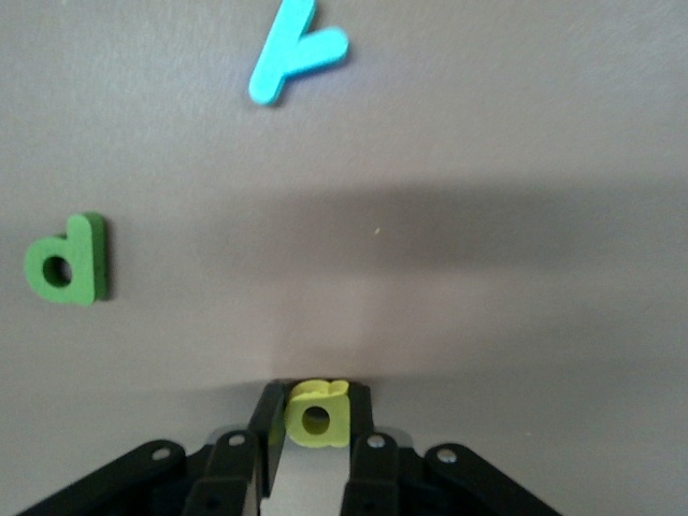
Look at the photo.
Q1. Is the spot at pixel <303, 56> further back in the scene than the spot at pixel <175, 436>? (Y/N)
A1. N

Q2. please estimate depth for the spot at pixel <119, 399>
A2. 6.4 in, roughly.

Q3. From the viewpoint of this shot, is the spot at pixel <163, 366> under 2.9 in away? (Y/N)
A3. N

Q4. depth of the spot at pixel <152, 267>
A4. 5.9 in, roughly.

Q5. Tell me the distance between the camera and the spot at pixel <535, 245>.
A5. Approximately 5.7 in.

